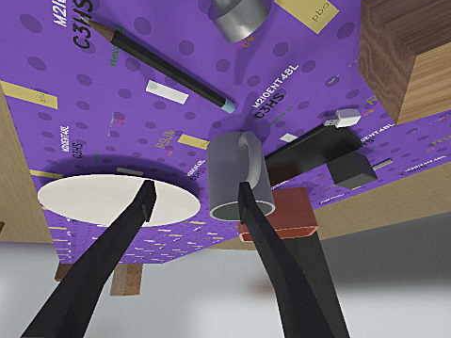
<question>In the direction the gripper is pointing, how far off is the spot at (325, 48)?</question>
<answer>6 centimeters or so.</answer>
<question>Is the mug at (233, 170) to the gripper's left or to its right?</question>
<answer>I'd say right.</answer>
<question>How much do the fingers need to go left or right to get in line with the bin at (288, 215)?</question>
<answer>I'd say 14 centimeters right.</answer>
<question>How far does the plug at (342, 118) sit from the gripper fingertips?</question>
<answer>It's 16 centimeters.</answer>
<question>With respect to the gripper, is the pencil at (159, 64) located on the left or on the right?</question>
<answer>The answer is left.</answer>
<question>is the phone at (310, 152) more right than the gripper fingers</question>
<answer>Yes.</answer>
